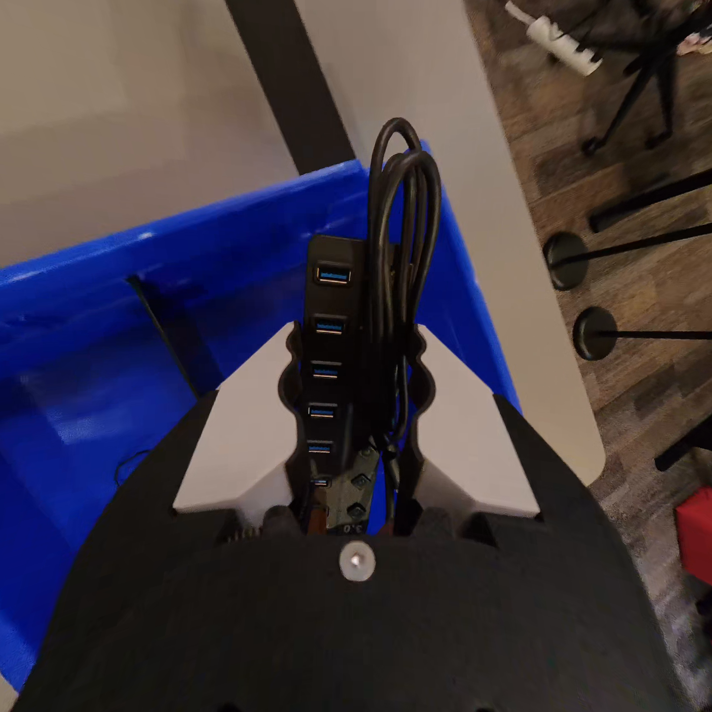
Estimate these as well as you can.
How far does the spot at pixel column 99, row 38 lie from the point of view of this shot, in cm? Roughly 18.4 cm from the viewpoint.
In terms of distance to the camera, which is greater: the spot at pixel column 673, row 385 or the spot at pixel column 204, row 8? The spot at pixel column 673, row 385 sits farther back.
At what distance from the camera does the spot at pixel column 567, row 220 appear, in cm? I'd estimate 128.4 cm.
